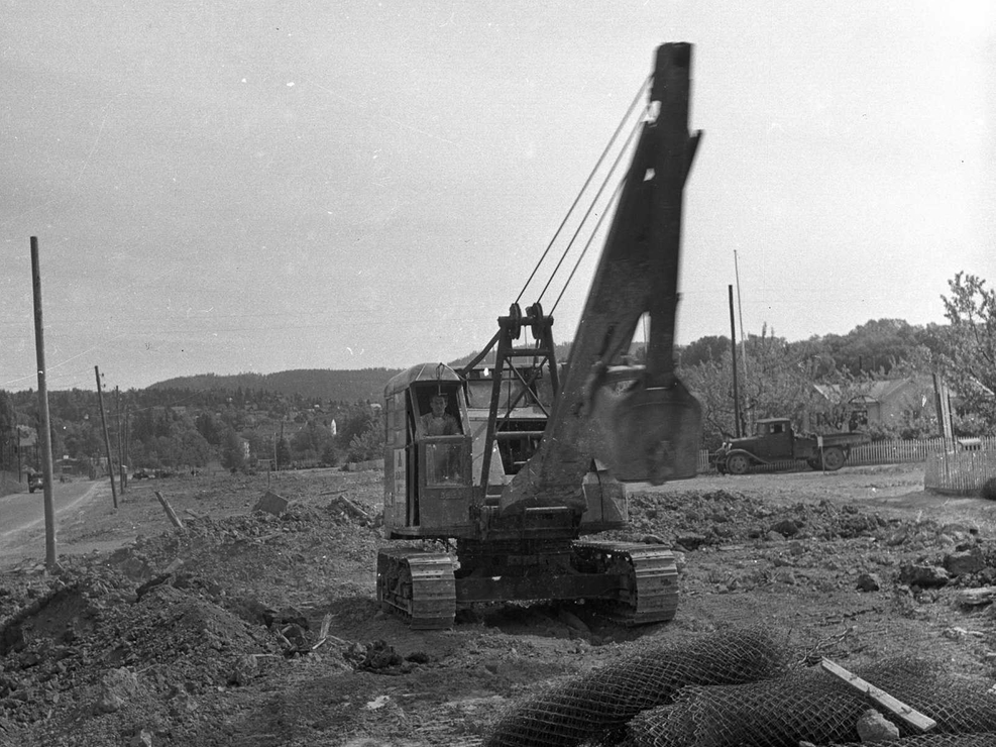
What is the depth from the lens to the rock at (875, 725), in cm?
615.2
